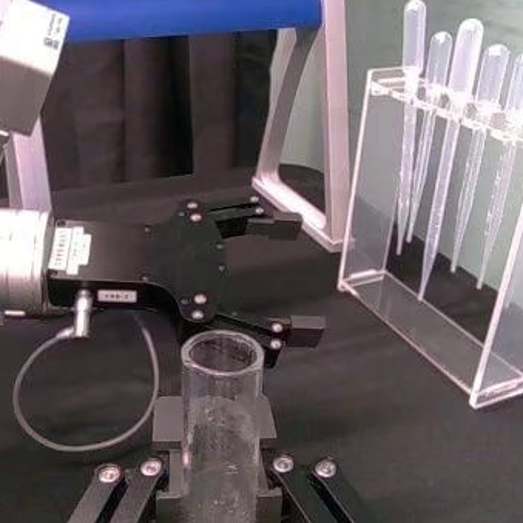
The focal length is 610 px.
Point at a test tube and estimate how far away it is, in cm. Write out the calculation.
Location: (222, 360)
Edges: (184, 434), (258, 434)
Size in the image = 258 - 184 = 74 px
Actual size: about 1.7 cm
Distance from the camera = focal length * actual size / size in the image = 610 * 1.7 / 74 = 14.0 cm
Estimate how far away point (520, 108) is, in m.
0.362
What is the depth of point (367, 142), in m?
0.484
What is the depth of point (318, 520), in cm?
13.3
